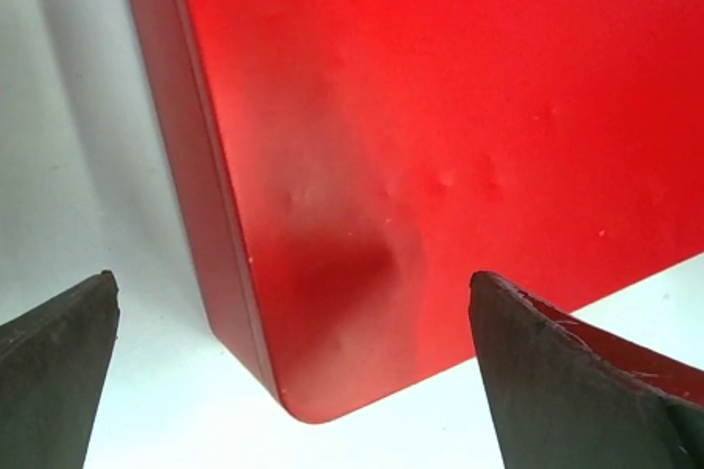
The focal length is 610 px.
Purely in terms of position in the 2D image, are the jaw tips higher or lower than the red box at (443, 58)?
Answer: The jaw tips are lower in the 2D image.
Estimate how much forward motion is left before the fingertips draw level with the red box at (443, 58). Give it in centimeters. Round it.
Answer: Estimated 6 cm.
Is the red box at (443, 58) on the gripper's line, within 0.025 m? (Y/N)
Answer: N
